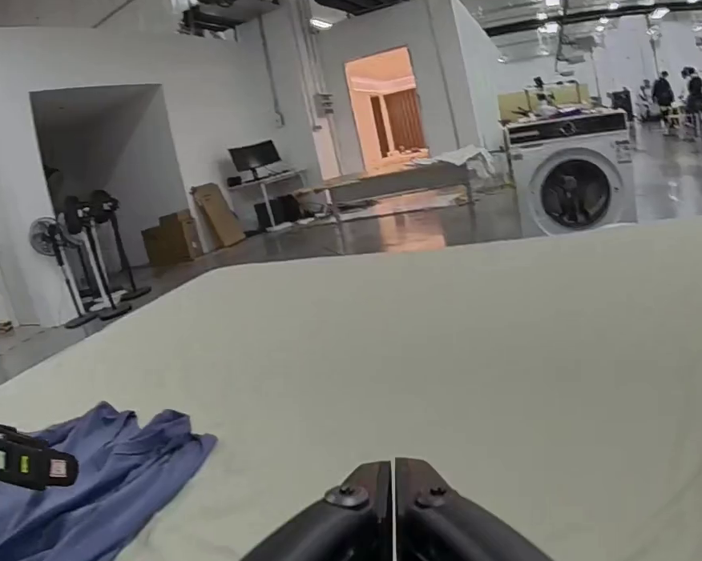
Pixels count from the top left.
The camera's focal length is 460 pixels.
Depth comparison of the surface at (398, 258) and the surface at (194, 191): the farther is the surface at (194, 191).
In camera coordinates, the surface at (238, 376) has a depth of 0.71 m.
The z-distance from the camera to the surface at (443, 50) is 6.39 m.
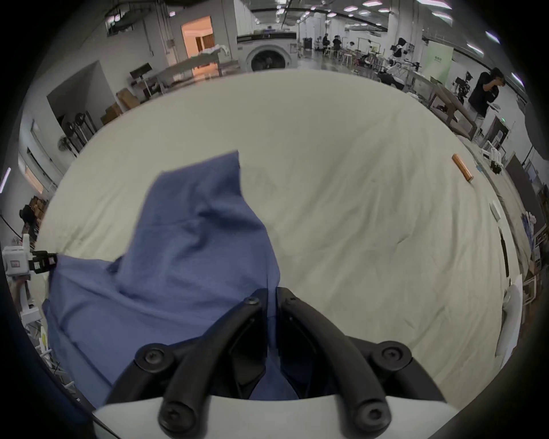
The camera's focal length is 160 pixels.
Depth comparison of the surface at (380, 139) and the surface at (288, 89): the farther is the surface at (288, 89).
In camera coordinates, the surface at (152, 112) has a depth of 0.38 m.
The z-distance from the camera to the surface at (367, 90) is 0.35 m.
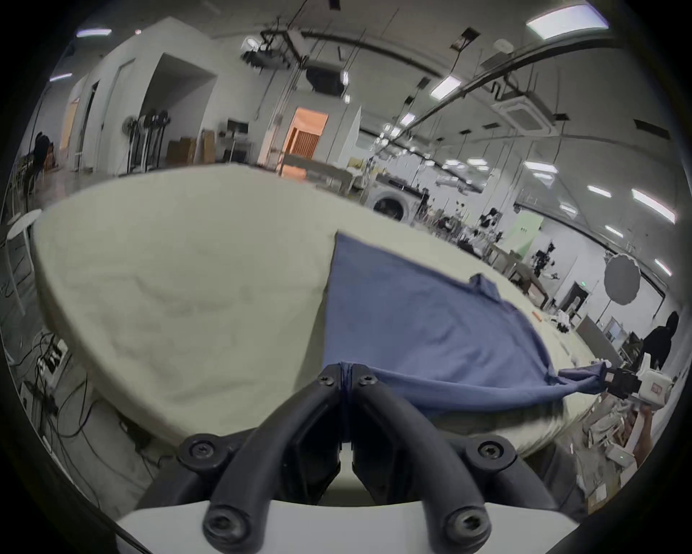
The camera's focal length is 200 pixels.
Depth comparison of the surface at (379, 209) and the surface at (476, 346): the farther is the surface at (379, 209).
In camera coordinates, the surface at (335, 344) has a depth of 0.21 m.
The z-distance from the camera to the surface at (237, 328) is 0.18 m.
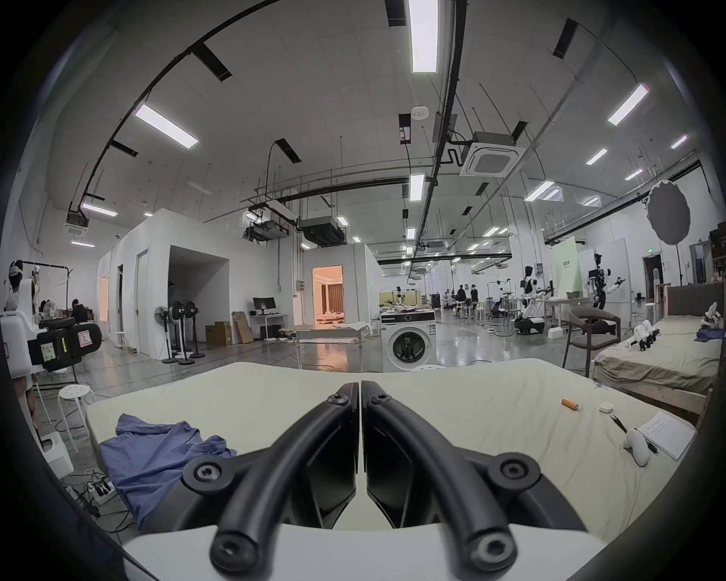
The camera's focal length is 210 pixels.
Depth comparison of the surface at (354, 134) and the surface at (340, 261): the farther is the surface at (340, 261).
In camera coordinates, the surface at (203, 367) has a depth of 2.81 m.
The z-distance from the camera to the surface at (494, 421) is 0.51 m.
